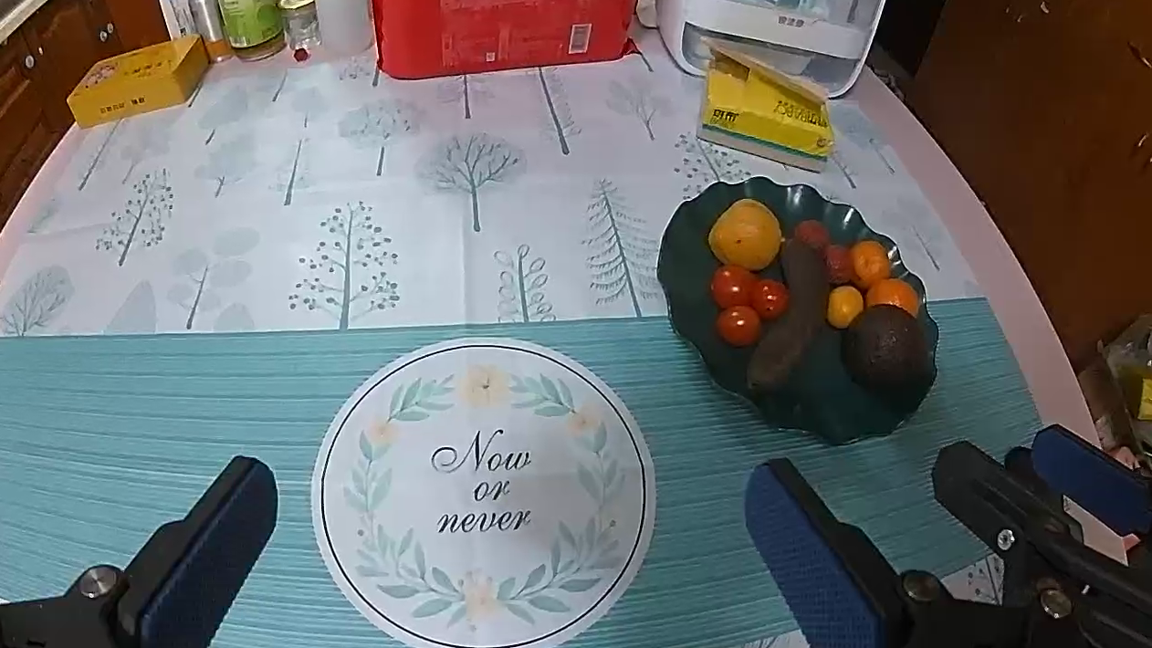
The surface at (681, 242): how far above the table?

about 0.8 inches

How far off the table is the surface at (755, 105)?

about 2.0 inches

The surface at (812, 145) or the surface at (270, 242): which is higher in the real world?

the surface at (812, 145)

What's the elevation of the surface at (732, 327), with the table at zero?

about 0.9 inches

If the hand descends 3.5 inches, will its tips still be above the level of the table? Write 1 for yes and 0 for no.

1

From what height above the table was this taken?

about 12.4 inches

